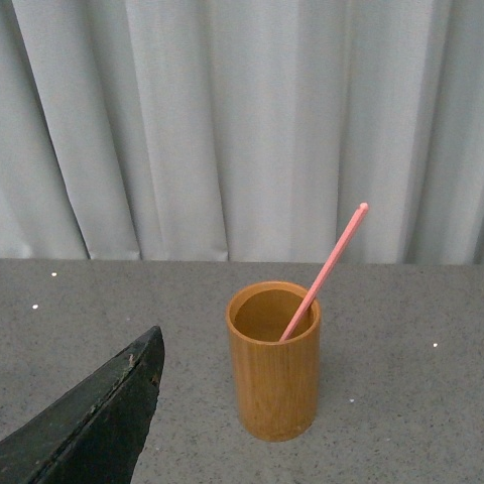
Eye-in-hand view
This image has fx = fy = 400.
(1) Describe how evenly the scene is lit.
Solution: The scene is lit softly and fairly evenly, with no harsh shadows.
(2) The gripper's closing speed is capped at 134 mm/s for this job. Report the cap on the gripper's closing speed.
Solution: The gripper's closing speed is capped at 134 mm/s.
(3) In the gripper frame, how far must I translate up or down so I'm aligned with the holder @ column 273, row 362, in centimetres? Reply in plain English.
Solution: In the tool frame, the up-or-down offset from the tool line to the holder @ column 273, row 362 is 17.4 centimeters down.
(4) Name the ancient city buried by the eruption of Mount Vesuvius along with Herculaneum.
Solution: Pompeii
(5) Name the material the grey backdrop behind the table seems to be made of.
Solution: Fabric
(6) How far off are the gripper fingertips from the chopstick @ column 325, row 269, in centimetres? Reply in plain English.
Solution: Measured from the fingertips, the chopstick @ column 325, row 269 is 24.3 centimeters away.
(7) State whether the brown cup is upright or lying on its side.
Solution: The brown cup is upright.
